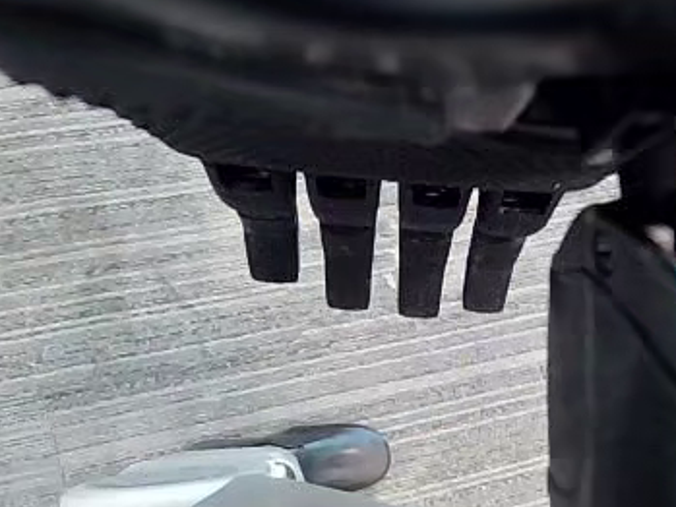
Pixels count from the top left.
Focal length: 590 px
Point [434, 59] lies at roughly 5 centimeters from the camera.
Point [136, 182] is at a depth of 61 centimeters.
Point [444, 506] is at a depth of 53 centimeters.
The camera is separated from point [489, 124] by 6 centimeters.
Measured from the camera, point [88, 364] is 58 centimeters away.
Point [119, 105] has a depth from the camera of 7 centimeters.
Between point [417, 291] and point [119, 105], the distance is 10 centimeters.
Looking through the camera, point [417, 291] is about 16 centimeters away.
